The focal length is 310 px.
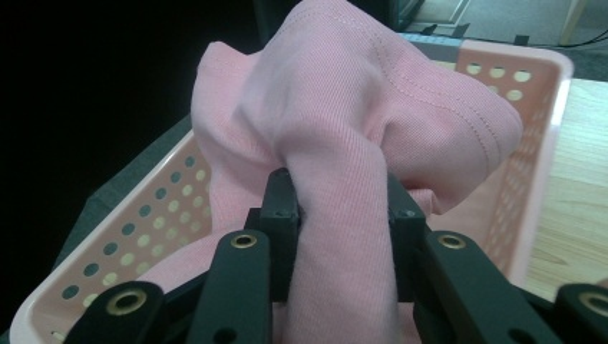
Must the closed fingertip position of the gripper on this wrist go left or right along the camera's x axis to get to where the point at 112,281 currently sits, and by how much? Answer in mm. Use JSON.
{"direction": "left", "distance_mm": 133}

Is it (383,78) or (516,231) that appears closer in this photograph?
(383,78)

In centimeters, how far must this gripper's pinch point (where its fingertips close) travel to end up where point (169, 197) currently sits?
15.0

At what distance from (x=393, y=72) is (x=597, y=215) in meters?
0.20

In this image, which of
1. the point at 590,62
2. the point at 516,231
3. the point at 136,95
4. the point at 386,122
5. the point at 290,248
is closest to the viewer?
the point at 290,248

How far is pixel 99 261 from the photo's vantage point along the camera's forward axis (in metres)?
0.19

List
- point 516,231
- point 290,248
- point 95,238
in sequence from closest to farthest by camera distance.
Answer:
point 290,248 → point 516,231 → point 95,238

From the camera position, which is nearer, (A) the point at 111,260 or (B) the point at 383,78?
(B) the point at 383,78

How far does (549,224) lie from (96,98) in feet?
3.53

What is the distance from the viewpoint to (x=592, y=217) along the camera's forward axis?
8.26 inches

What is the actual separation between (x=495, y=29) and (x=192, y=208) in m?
1.64

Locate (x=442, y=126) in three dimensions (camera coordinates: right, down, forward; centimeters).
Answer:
(4.2, -1.3, 9.3)

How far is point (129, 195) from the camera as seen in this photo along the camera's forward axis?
198mm

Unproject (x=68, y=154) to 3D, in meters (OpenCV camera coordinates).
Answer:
(-0.667, -0.050, 0.877)

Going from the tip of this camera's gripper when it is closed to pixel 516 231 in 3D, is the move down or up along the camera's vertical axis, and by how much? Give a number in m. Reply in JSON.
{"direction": "down", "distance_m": 0.020}

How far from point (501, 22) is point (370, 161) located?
5.729 ft

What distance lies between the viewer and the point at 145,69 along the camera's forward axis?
102.1cm

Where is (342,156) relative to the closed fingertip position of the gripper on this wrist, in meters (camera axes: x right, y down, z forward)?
(0.002, -0.011, -0.028)

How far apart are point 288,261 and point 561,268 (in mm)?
208

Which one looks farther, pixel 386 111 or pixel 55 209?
pixel 55 209

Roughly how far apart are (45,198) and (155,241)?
87.3cm

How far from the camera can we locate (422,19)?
1546mm

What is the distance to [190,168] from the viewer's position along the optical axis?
0.23 metres

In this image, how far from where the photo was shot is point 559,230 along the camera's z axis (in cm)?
20.9

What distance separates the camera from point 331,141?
3.39 inches

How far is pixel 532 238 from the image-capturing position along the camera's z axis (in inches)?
5.19

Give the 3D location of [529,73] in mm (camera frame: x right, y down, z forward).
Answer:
(149, -65, 204)
